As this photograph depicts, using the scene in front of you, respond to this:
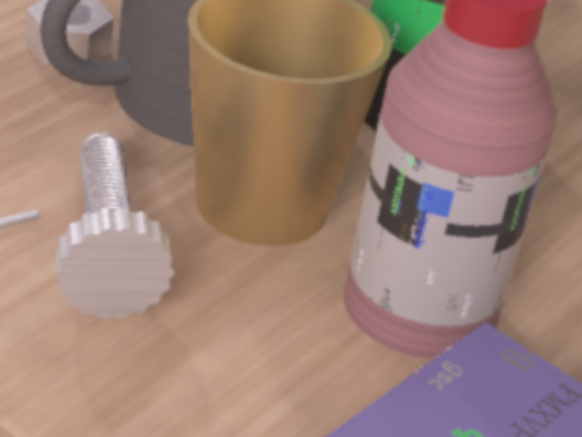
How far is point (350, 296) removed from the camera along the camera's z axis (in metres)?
0.512

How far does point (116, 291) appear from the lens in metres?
0.488

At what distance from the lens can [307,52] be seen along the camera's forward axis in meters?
0.552

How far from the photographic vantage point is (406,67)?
1.526ft
